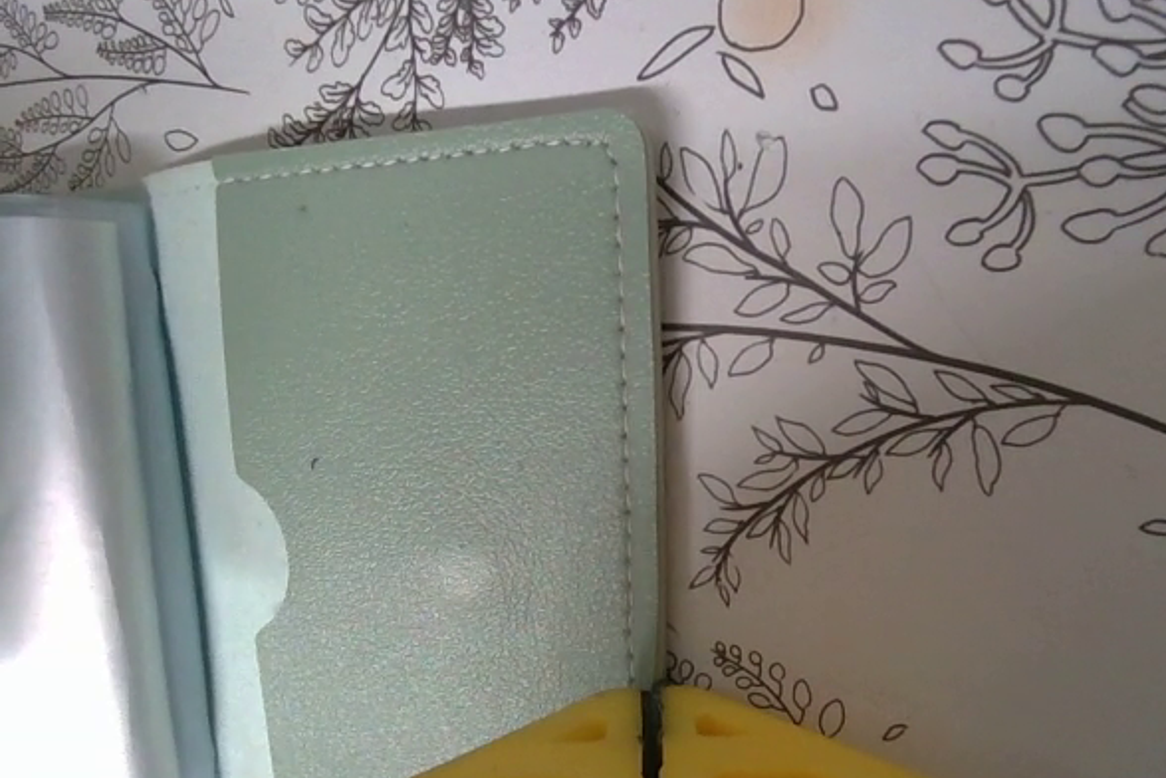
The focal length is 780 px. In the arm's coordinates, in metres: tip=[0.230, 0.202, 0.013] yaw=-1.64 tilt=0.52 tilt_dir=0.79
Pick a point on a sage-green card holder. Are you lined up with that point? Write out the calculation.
Sage-green card holder: pixel (411, 326)
Going straight down, the gripper lands at: (650, 725)
Offset right in the picture ≈ -0.030 m
Offset up in the picture ≈ 0.048 m
Picture right, in the arm's axes = (cos(yaw), sin(yaw)) = (cos(-1.64), sin(-1.64)) = (-0.069, -0.998)
Picture up, in the arm's axes = (-sin(yaw), cos(yaw)) = (0.998, -0.069)
Move = offset right * picture right + offset up * picture up = -0.030 * (-0.069, -0.998) + 0.048 * (0.998, -0.069) = (0.050, 0.027) m
Target = tip + move = (0.230, 0.202) + (0.050, 0.027) = (0.280, 0.229) m
Distance to move = sqrt(0.050^2 + 0.027^2) = 0.057 m
Lined up (within 0.02 m)? 0.057 >= 0.02, so no
